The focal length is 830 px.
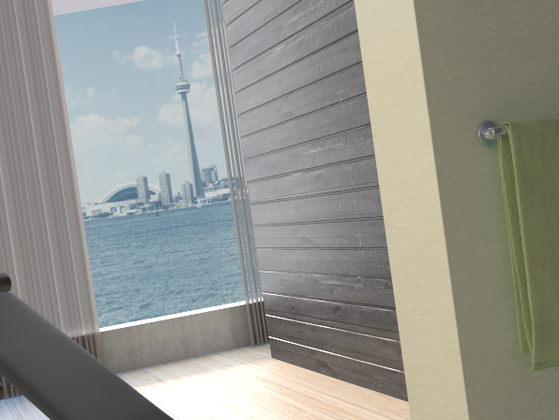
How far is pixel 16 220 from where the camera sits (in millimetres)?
4690

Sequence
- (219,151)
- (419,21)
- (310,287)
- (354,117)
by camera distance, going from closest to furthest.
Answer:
(419,21)
(354,117)
(310,287)
(219,151)

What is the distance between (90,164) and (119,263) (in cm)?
432

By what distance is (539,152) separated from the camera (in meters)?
1.42

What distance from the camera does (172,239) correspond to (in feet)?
114

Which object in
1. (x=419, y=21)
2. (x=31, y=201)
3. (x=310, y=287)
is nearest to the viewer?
(x=419, y=21)

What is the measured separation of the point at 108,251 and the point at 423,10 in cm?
3456

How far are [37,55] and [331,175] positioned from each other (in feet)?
6.70

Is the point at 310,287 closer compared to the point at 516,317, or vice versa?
the point at 516,317

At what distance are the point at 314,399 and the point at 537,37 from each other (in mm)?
2428

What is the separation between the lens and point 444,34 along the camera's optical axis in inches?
56.4

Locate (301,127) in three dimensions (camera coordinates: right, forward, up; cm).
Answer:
(10, 396, 39)

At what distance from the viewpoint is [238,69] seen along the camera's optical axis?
4.61 m

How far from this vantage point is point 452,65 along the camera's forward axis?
1.44m

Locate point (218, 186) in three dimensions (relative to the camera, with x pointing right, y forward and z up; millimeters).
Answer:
(-2539, 34424, 967)

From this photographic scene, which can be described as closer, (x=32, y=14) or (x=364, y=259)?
(x=364, y=259)

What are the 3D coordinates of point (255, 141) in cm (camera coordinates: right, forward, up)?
(-13, 453, 37)

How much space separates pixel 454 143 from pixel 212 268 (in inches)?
1315

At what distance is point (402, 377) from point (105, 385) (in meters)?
1.22

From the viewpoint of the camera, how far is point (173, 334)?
507 centimetres

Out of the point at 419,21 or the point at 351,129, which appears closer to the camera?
the point at 419,21

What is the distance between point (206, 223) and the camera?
113 ft

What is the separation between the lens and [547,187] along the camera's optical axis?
4.68 feet
